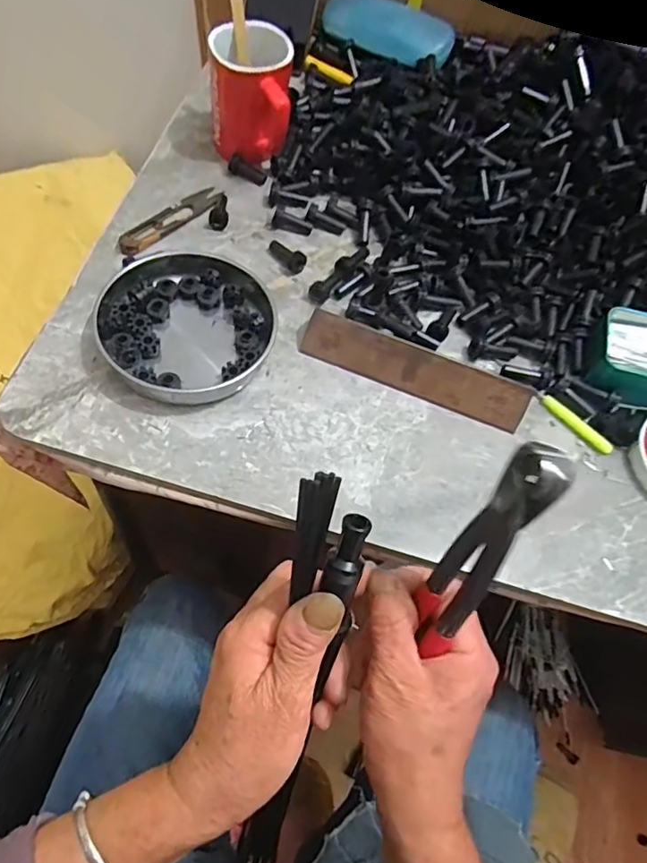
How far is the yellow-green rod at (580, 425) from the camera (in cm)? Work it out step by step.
Edges: (539, 396), (610, 454)
Real size ≈ 7.2 cm
Apparent size = √((610 - 539)² + (454 - 396)²) = 92 px
Focal length ≈ 550 px
Depth = focal length · real size / apparent size = 550 · 7.2 / 92 = 43.0 cm
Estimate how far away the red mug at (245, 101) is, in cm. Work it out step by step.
Edges: (252, 20), (252, 163)
Real size ≈ 13.4 cm
Apparent size = 163 - 20 = 143 px
Depth = focal length · real size / apparent size = 550 · 13.4 / 143 = 51.5 cm
